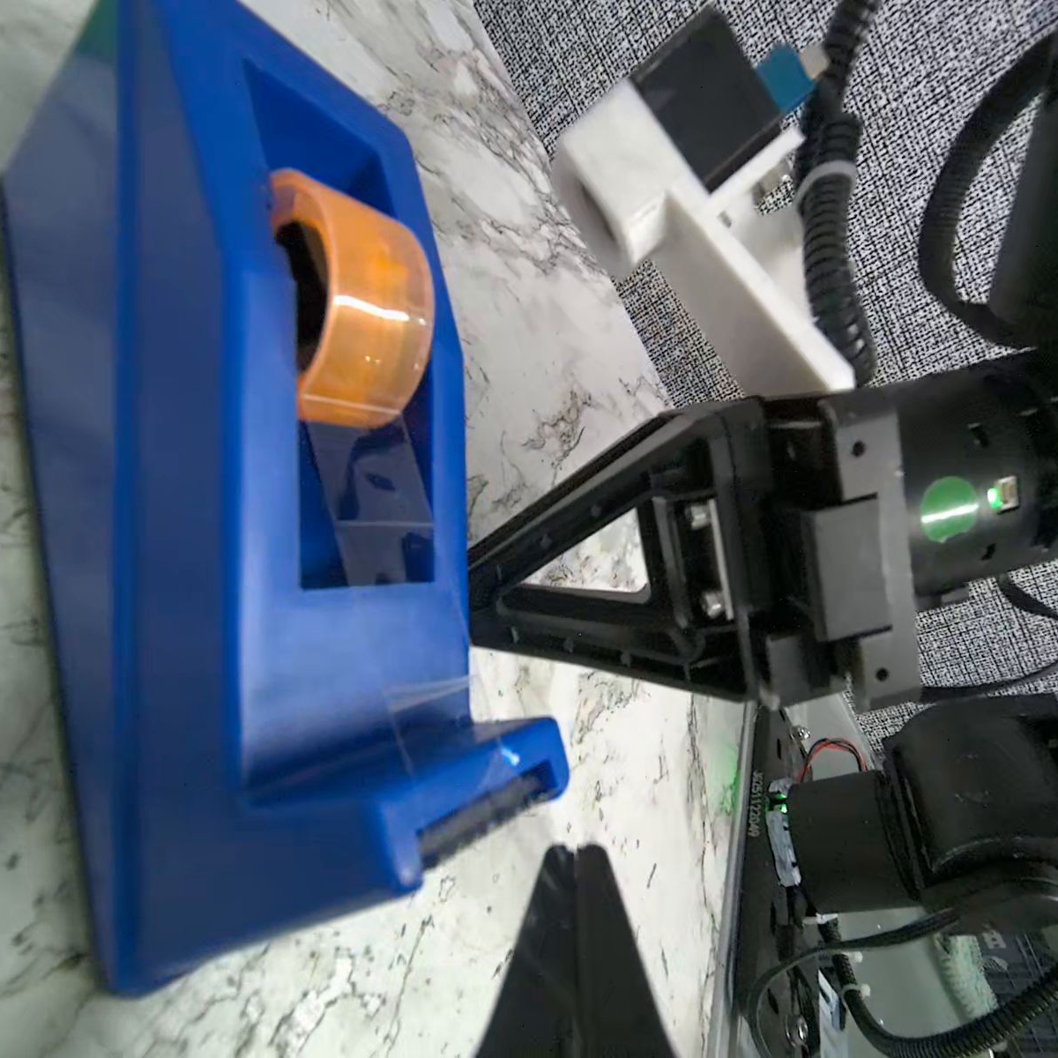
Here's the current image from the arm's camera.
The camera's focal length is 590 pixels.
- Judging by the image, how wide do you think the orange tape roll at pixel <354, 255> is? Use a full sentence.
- The orange tape roll at pixel <354, 255> measures 2 cm across.
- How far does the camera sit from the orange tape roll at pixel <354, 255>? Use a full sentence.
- From the viewpoint of this photo, the orange tape roll at pixel <354, 255> is 8 cm away.
